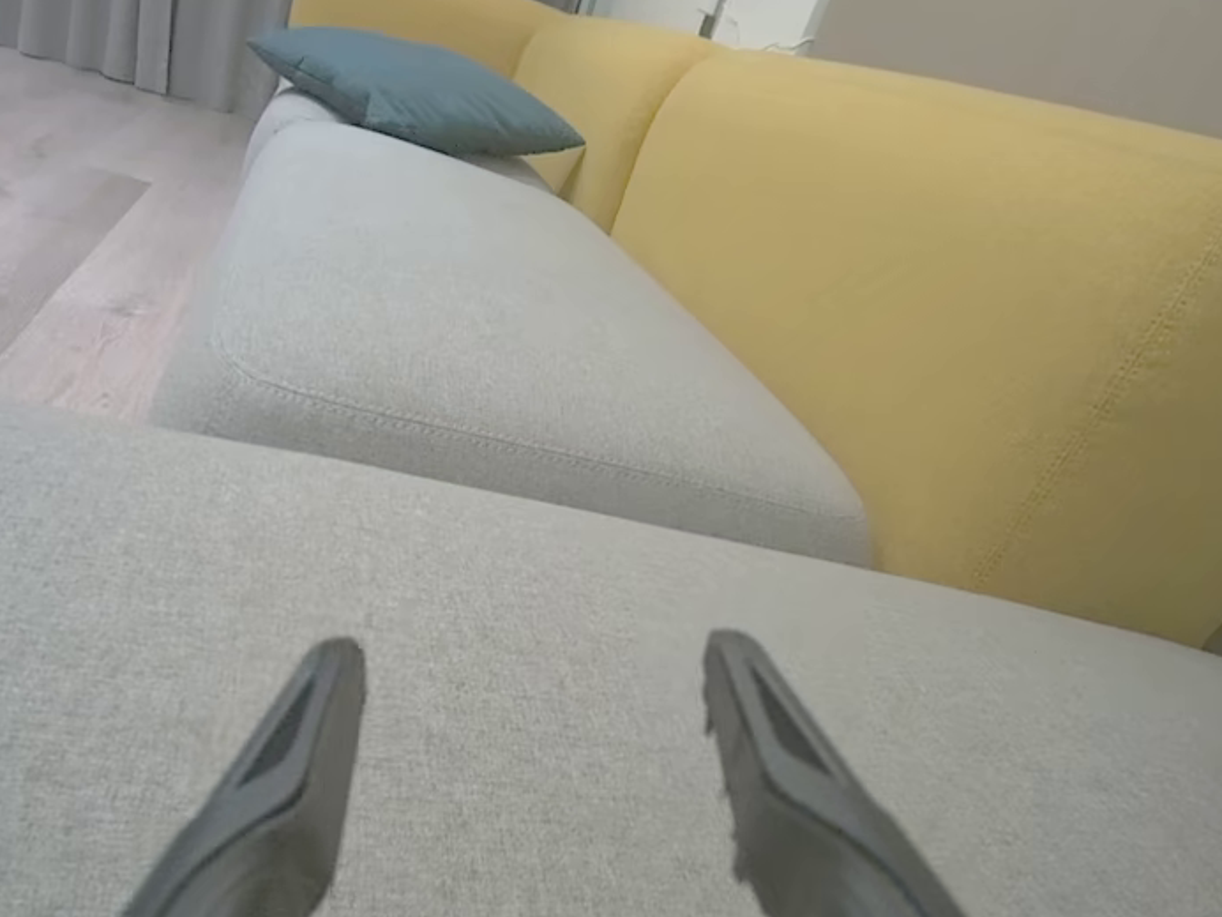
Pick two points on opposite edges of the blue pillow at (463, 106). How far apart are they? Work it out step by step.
Physical size ~ 65.9 cm
Endpoints: (254, 40), (582, 144)
Apparent size = sqrt((582 - 254)**2 + (144 - 40)**2) = 344 px
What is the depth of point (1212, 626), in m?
0.752
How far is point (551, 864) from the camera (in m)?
0.227
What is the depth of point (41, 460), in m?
0.324
